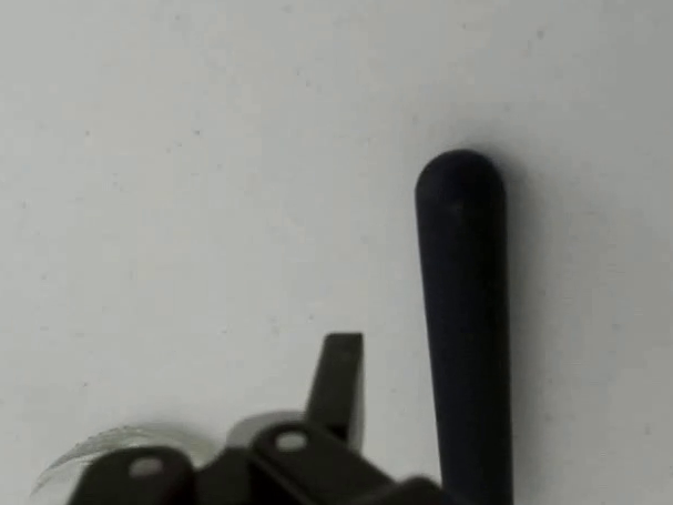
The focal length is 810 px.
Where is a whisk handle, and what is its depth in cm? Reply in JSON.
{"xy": [468, 337], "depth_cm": 22.5}
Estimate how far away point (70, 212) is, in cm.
26.8
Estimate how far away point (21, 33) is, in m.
0.245
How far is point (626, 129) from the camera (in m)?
0.206
